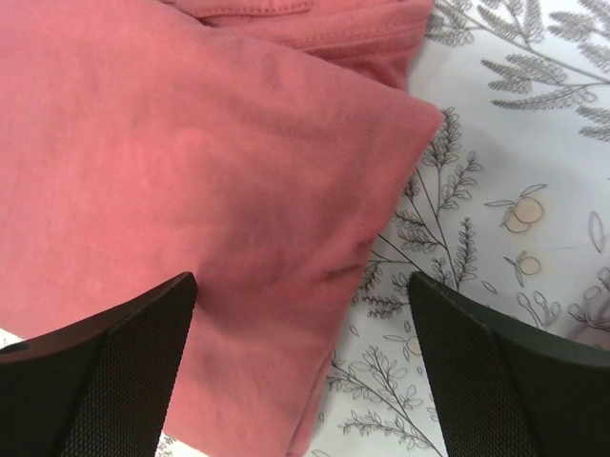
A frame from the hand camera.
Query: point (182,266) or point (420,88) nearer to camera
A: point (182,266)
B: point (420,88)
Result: B
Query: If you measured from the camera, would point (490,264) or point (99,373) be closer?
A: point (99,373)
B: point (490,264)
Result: A
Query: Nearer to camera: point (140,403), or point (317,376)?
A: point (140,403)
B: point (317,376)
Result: A
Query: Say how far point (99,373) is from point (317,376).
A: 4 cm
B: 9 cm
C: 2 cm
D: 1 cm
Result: B
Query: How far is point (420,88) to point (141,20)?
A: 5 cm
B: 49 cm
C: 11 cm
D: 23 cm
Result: C
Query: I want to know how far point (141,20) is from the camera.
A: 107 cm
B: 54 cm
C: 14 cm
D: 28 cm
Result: C
